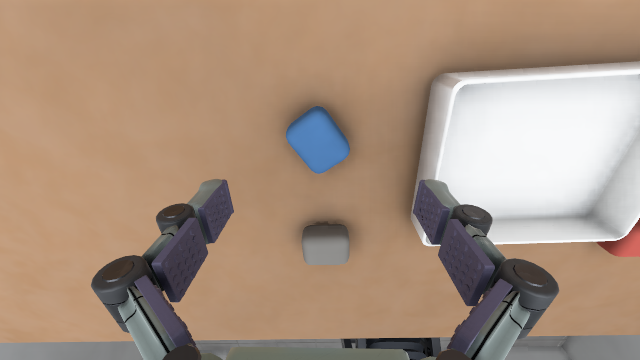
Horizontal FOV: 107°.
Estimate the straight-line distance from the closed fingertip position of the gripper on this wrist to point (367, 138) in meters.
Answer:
0.076

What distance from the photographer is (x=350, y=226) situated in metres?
0.236

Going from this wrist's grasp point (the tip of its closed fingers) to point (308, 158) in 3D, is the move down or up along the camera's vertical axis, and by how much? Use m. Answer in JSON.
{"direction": "up", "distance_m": 0.024}

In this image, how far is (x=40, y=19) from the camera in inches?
6.15

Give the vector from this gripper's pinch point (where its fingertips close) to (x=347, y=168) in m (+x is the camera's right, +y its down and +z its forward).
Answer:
(0.022, -0.019, 0.066)

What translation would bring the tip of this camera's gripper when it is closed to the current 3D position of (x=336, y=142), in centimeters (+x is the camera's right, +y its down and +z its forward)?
(1.0, -3.5, 2.8)

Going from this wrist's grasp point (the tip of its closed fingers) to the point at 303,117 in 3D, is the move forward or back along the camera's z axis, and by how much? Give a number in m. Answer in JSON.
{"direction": "forward", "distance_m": 0.026}

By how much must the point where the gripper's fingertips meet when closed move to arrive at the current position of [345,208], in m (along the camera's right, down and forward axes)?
(0.022, 0.018, 0.086)

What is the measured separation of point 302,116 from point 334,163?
0.132 ft

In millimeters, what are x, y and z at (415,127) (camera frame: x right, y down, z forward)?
(74, -41, 187)

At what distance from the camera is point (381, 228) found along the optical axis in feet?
0.778

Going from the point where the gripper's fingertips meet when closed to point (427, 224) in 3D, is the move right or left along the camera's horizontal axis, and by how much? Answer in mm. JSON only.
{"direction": "right", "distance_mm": 54}

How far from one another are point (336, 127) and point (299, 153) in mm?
32

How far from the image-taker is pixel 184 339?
65mm

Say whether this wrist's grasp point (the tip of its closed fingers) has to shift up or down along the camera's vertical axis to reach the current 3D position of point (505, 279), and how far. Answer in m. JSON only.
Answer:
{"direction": "down", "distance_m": 0.023}

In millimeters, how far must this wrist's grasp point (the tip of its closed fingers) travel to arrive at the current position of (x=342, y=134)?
58

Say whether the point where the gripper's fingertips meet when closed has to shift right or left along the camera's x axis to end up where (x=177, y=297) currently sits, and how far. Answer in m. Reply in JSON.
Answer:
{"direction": "left", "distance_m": 0.056}

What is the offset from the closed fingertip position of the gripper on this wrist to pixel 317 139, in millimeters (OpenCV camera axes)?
(-3, -37, 26)

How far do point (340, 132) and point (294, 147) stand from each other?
0.035 m

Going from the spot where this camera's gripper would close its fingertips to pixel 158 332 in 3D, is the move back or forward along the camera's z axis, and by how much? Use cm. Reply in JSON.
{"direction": "back", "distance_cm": 7.7}
